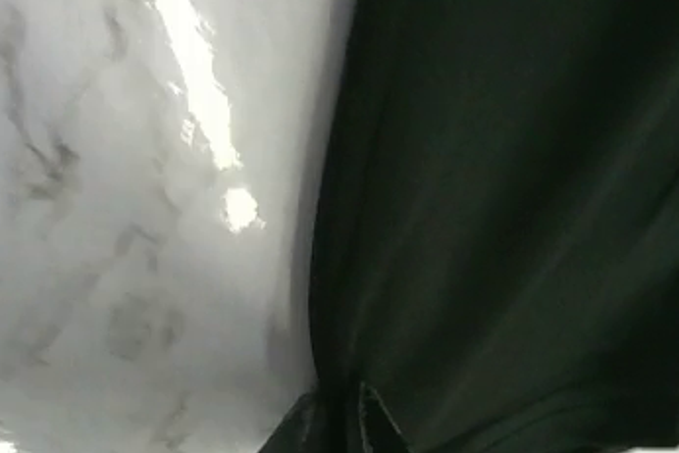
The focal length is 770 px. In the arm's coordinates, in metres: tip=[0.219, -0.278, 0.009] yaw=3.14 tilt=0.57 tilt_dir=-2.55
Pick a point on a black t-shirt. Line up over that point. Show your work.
Black t-shirt: at (640, 185)
Where the gripper would land: (327, 401)
Gap right in the image ≈ 0.075 m
Gap up in the image ≈ 0.030 m
Image right, in the arm's axes = (cos(yaw), sin(yaw)) = (cos(3.14), sin(3.14)) = (-1.000, 0.002)
Image up, in the arm's axes = (-sin(yaw), cos(yaw)) = (-0.002, -1.000)
Move = gap right × image right + gap up × image up = 0.075 × (-1.000, 0.002) + 0.030 × (-0.002, -1.000) = (-0.075, -0.030) m
Target = tip + move = (0.219, -0.278) + (-0.075, -0.030) = (0.144, -0.308) m
Distance to move = √((-0.075)² + (-0.030)²) = 0.081 m
Lined up to begin with (within 0.02 m)? 0.081 ≥ 0.02, so no
